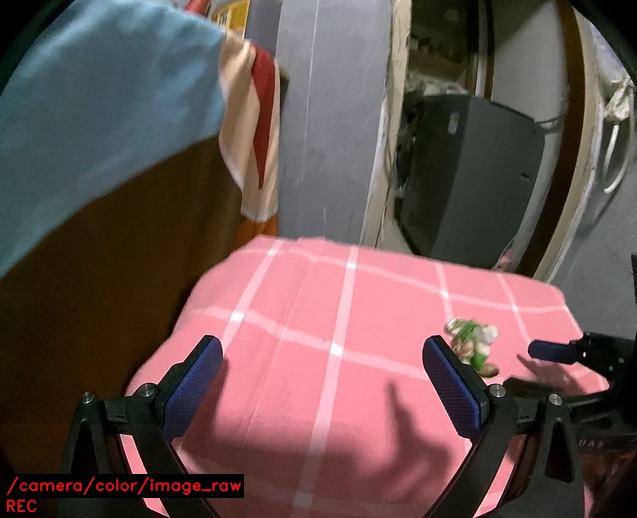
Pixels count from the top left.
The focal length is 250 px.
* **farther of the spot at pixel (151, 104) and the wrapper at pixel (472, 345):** the wrapper at pixel (472, 345)
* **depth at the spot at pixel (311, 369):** 0.14 m
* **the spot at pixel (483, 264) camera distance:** 1.04 m
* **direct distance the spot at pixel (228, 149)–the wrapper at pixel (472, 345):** 0.30 m
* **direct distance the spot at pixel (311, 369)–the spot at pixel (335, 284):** 0.09 m
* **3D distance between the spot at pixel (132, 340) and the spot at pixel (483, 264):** 1.32 m
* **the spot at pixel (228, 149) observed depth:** 0.23 m
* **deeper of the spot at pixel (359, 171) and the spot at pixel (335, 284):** the spot at pixel (359, 171)
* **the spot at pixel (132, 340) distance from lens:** 0.13 m
